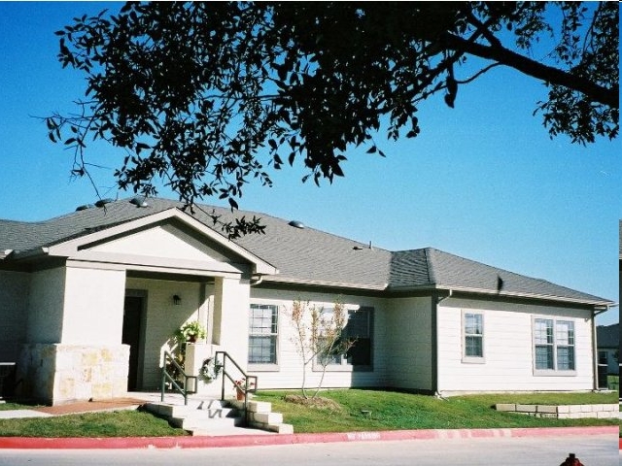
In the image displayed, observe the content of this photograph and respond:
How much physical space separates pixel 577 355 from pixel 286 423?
48.3 ft

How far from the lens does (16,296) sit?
1788 centimetres

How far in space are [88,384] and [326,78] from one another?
436 inches

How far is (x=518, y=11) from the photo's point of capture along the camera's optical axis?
892cm

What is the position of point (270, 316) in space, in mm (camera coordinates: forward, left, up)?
(21109, 1155, -2408)

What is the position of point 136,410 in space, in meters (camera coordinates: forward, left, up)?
(14.82, 3.51, -3.57)

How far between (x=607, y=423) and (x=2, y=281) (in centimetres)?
1587

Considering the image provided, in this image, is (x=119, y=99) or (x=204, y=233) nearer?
(x=119, y=99)

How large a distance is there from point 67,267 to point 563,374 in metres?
17.3

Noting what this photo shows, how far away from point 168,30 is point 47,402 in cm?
1009

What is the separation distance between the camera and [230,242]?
60.6 feet

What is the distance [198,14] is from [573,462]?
19.6 feet

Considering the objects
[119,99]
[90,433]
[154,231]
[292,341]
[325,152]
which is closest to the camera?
[325,152]

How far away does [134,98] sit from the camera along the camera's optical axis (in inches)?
321

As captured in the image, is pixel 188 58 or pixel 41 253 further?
pixel 41 253

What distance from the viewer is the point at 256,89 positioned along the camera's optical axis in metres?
9.01

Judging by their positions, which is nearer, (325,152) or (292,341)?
(325,152)

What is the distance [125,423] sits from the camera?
13391 millimetres

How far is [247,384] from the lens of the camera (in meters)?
15.2

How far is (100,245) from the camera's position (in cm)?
1672

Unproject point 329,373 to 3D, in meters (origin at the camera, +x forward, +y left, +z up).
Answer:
(21.88, -0.56, -4.17)

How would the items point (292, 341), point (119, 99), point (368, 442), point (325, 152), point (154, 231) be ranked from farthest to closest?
point (292, 341) → point (154, 231) → point (368, 442) → point (119, 99) → point (325, 152)

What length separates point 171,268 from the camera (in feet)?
57.6
